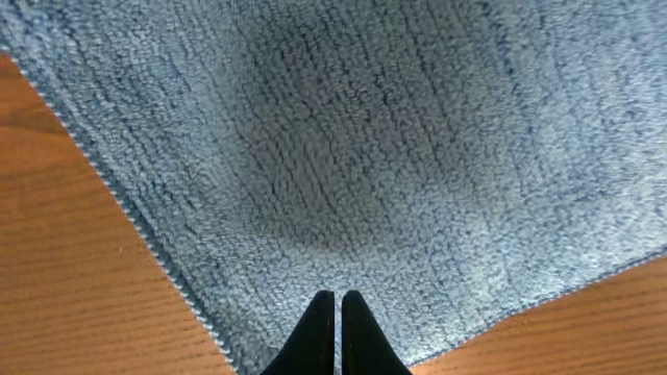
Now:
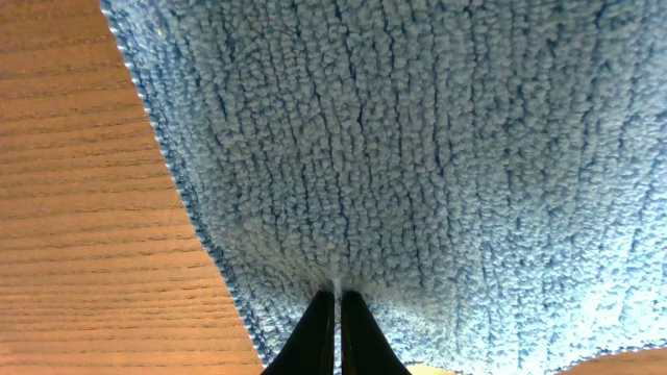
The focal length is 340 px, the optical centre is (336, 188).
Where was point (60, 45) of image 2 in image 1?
[15, 288]
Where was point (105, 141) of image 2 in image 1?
[38, 338]
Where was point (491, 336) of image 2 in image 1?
out of view
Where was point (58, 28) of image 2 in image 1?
[15, 280]
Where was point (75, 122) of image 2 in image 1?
[18, 328]
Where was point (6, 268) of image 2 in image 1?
out of view
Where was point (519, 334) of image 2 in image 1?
out of view
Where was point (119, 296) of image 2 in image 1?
out of view
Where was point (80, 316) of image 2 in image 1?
out of view
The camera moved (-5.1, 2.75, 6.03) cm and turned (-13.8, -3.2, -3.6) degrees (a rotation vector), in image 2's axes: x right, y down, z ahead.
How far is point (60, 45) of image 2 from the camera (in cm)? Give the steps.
Match in image 1: (15, 288)
Lens distortion: small
Corrected for the turn = (15, 288) rotated by (13.8, 3.2, 3.6) degrees = (56, 183)
Parallax in y = 183 - 45 = 138 px
Pixels from centre = 183 - 188 = -5 px
Depth = (focal length × move down - pixels from centre × move ahead) / parallax = (340 × 2.75 - (-5) × 6.03) / 138 = (935 - (-30.15)) / 138 = 965.15 / 138 = 7.0 cm
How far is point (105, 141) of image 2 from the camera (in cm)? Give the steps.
Match in image 1: (38, 338)
Lens distortion: small
Corrected for the turn = (38, 338) rotated by (13.8, 3.2, 3.6) degrees = (82, 228)
Parallax in y = 228 - 141 = 87 px
Pixels from centre = 228 - 188 = 40 px
Depth = (focal length × move down - pixels from centre × move ahead) / parallax = (340 × 2.75 - 40 × 6.03) / 87 = (935 - 241.2) / 87 = 693.8 / 87 = 8.0 cm
